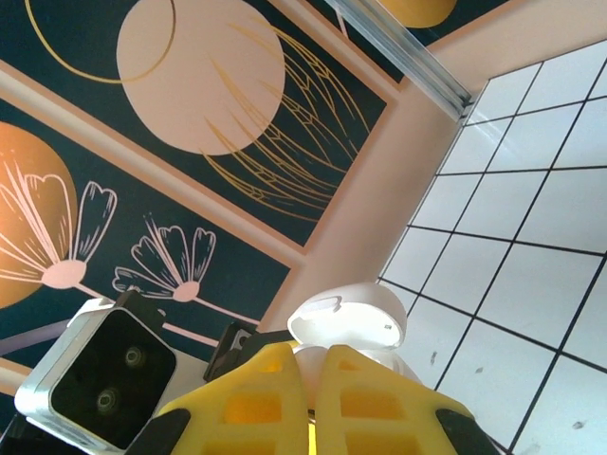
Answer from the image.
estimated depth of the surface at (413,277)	548 mm.
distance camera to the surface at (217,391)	69 mm.
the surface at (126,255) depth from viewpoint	557 mm.
